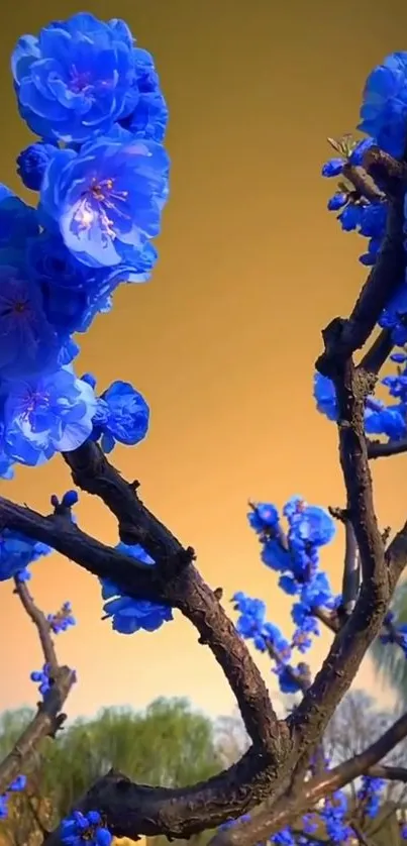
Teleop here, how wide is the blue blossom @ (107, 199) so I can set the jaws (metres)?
0.039 m
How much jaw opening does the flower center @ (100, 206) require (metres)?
0.017 m
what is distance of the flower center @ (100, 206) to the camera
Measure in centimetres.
41.3 cm
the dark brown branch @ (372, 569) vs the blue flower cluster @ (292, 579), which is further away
the blue flower cluster
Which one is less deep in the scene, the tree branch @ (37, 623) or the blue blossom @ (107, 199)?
the blue blossom
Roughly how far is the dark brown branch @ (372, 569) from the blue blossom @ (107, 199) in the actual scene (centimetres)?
21.1 cm
